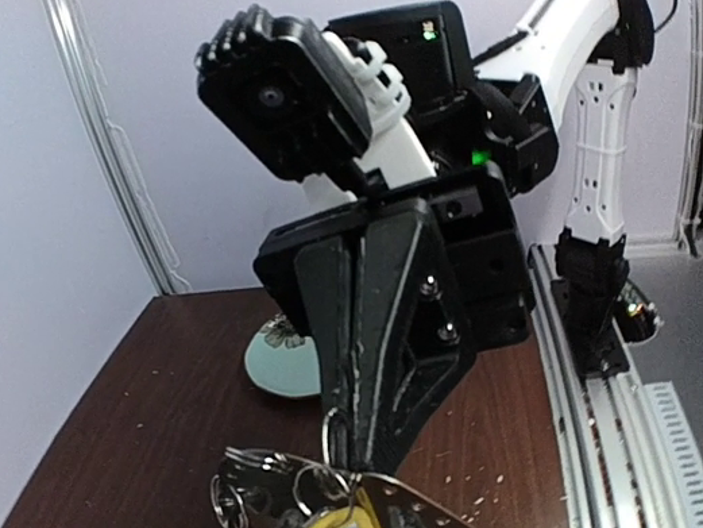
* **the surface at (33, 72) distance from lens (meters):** 0.589
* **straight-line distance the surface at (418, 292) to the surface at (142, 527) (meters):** 0.479
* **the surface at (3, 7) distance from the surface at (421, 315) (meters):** 0.816
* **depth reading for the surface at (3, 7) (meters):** 0.508
